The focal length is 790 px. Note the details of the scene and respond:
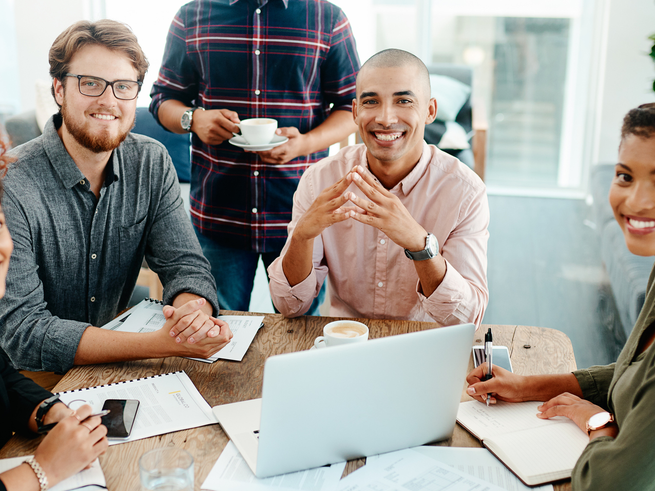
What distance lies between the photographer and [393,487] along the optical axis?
1.18 meters

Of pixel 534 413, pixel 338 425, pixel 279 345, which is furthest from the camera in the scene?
pixel 279 345

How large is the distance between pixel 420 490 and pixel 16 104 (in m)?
5.65

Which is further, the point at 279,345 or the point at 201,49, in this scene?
the point at 201,49

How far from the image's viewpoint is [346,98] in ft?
8.57

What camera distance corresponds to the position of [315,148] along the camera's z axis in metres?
2.48

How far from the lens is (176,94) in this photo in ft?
8.72

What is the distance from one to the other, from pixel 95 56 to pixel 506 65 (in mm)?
4127

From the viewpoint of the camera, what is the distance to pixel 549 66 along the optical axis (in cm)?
547

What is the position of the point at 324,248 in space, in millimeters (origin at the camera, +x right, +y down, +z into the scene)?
(-9, 6, 2028)

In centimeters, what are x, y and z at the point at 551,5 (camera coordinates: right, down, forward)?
(148, -159, 533)

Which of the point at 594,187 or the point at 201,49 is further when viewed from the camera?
the point at 594,187

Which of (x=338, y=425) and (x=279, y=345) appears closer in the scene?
(x=338, y=425)

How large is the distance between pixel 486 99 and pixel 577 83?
60 centimetres

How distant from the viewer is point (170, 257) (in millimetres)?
1995

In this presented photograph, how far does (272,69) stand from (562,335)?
1.25 metres

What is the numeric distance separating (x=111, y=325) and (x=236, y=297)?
87 cm

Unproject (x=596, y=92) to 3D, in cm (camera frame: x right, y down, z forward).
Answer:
(179, -102, 539)

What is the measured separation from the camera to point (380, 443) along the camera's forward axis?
126 cm

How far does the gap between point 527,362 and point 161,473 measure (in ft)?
2.75

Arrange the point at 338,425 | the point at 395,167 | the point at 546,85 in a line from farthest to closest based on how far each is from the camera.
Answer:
1. the point at 546,85
2. the point at 395,167
3. the point at 338,425

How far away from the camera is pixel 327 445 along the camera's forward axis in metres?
1.21

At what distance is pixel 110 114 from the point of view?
1856mm
